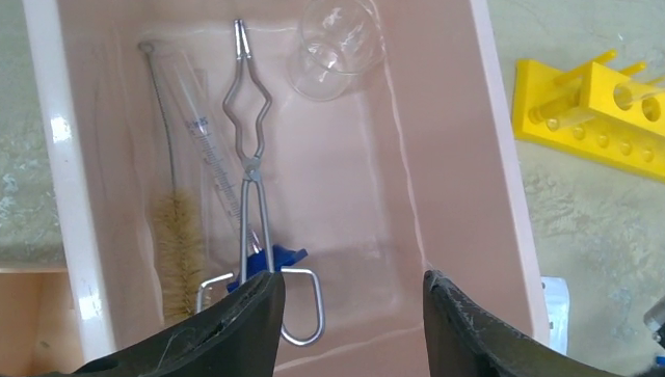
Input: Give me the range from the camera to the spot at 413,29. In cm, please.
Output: 29.5 centimeters.
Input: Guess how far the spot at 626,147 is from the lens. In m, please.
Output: Around 0.431 meters.
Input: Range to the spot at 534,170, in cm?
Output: 41.2 centimeters.
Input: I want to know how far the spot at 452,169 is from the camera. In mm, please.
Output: Depth: 272 millimeters.
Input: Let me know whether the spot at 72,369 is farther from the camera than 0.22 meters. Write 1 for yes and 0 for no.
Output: 1
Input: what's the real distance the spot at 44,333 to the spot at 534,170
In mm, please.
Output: Roughly 406 millimeters.
